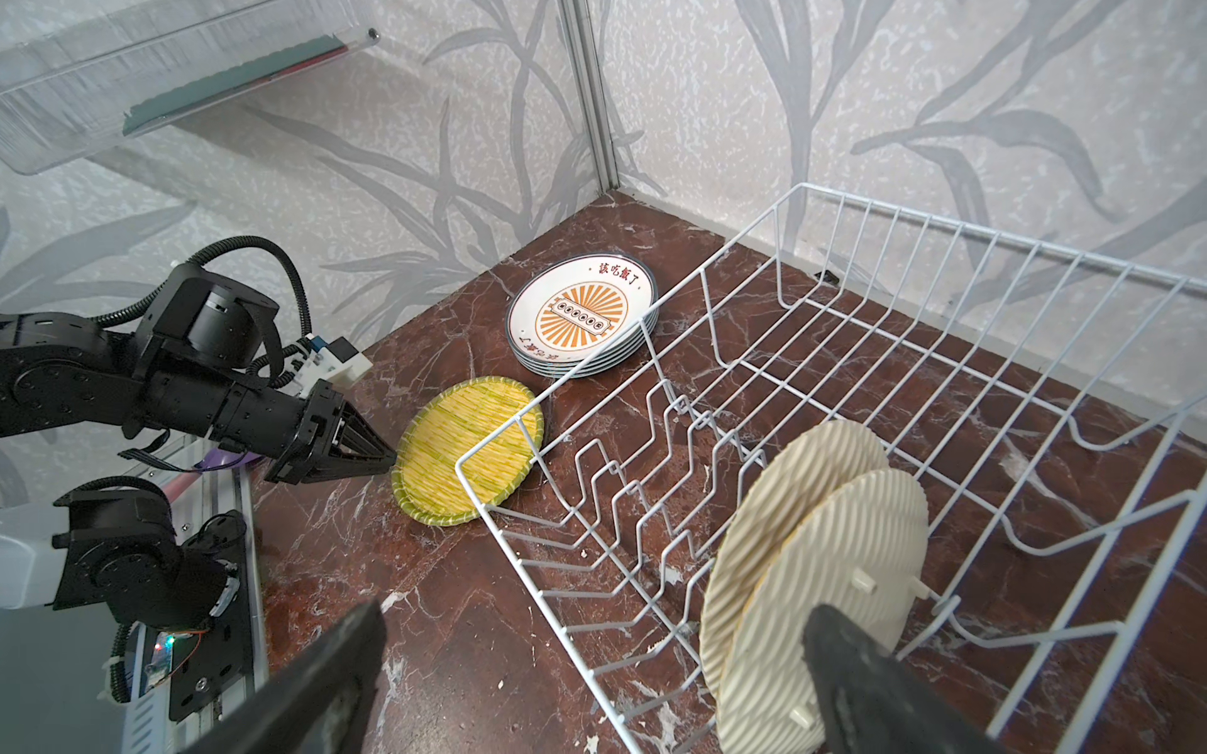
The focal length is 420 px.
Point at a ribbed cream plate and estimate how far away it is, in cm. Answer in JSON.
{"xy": [836, 451], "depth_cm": 22.6}
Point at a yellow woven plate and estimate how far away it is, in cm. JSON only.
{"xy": [467, 412], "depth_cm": 51.7}
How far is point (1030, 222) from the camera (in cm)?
37.3
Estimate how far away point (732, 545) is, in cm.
21.3
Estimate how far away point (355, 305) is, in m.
0.703
